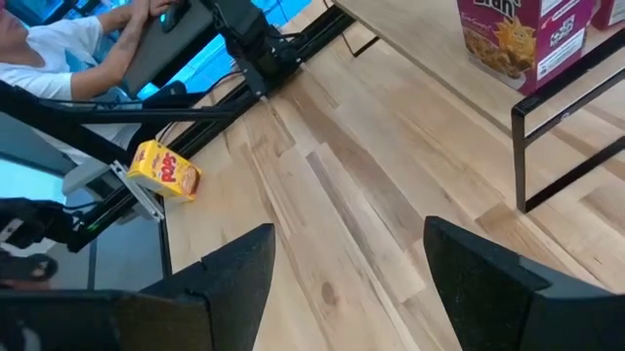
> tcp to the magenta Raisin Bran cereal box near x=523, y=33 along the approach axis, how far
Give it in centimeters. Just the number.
12.2
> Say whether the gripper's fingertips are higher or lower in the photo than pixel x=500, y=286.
Higher.
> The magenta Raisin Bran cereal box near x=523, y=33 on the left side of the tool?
No.
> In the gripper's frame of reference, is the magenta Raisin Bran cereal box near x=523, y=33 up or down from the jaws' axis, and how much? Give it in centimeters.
up by 7.1
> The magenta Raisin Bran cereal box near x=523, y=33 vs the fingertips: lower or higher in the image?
Higher.
